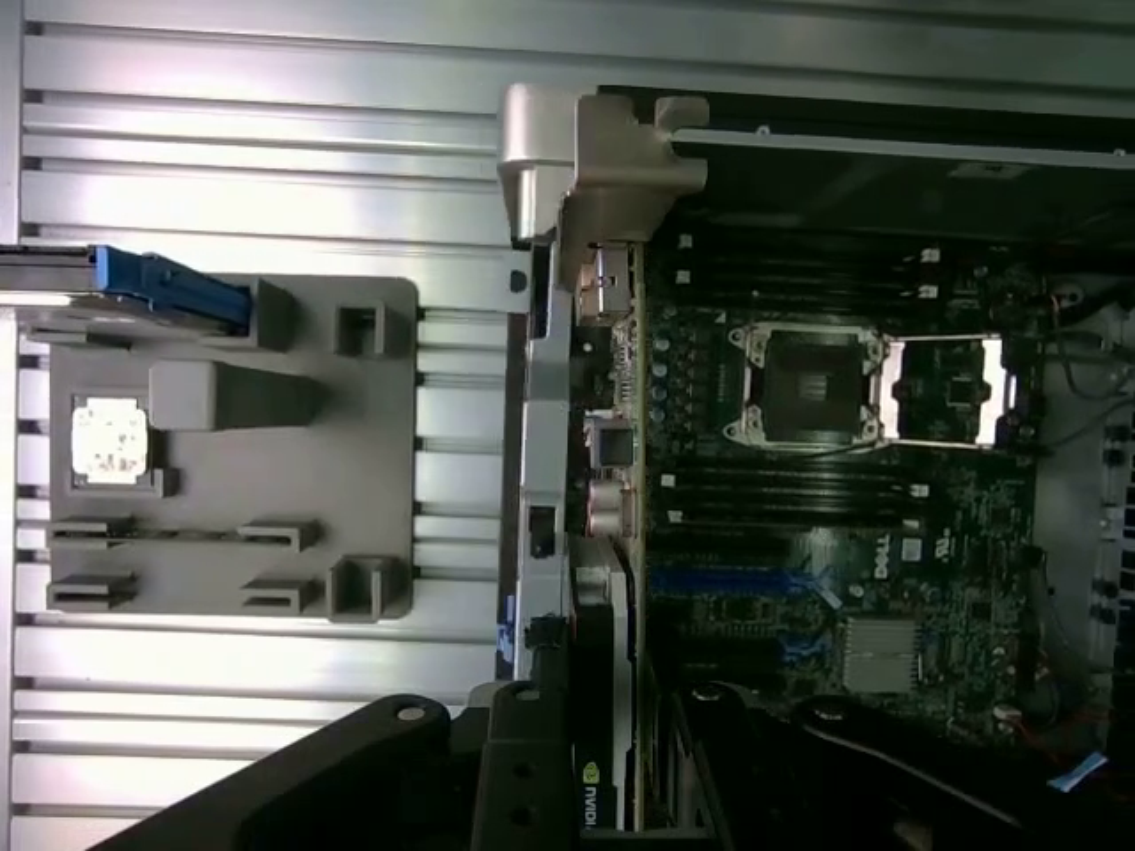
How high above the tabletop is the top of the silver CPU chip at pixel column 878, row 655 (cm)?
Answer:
2.3
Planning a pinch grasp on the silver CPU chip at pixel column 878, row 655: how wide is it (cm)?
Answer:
4.5
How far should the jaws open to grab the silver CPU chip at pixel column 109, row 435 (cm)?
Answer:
4.5
